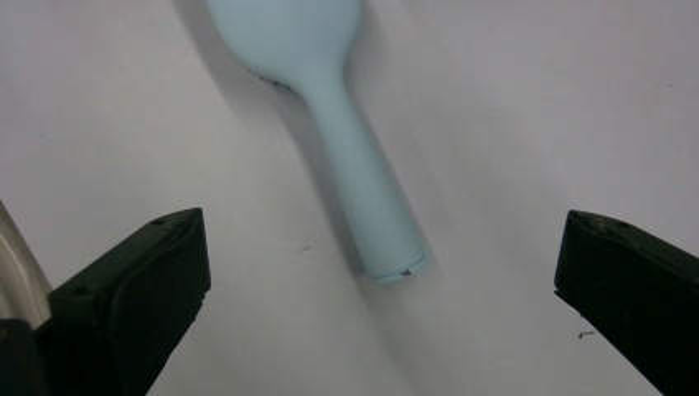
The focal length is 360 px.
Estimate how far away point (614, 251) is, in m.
0.076
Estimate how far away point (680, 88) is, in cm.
21.2
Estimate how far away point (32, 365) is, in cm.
4.4
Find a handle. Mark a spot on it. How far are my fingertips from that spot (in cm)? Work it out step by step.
Where the fingertips would meet: pixel (377, 218), depth ≈ 11.2 cm
Handle: pixel (391, 249), depth ≈ 16.4 cm
Forward = object depth − fingertip depth = 16.4 − 11.2 = 5.2 cm
Right of the fingertips ≈ 1.1 cm
Down from the fingertips ≈ 1.7 cm
Distance = √(forward² + right² + down²) = √(5.2² + 1.1² + 1.7²) = 5.6 cm
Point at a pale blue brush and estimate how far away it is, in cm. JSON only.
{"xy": [287, 37], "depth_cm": 16.1}
